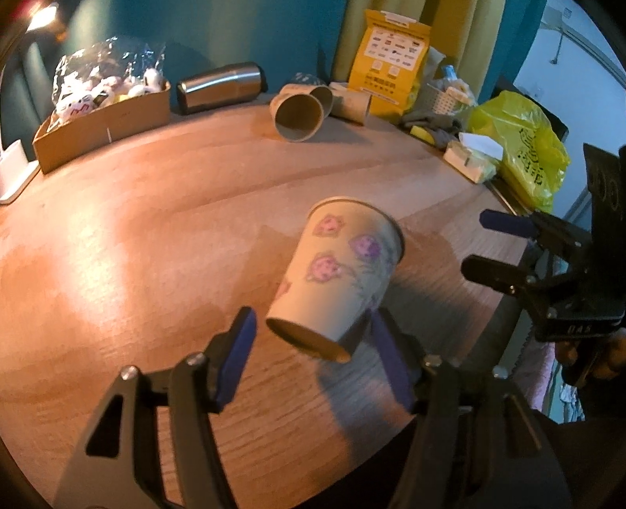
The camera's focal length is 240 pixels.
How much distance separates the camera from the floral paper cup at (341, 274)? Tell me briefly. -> I'd say 117 mm.
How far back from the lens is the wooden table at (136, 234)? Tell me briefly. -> The depth is 173 mm.
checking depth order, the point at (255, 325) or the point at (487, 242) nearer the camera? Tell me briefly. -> That's the point at (255, 325).
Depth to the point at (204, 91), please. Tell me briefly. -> 319 mm or so.
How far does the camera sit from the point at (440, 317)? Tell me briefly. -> 187 mm from the camera.
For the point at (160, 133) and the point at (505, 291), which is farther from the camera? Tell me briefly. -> That's the point at (160, 133).
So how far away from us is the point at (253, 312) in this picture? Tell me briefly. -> Roughly 112 mm from the viewpoint.
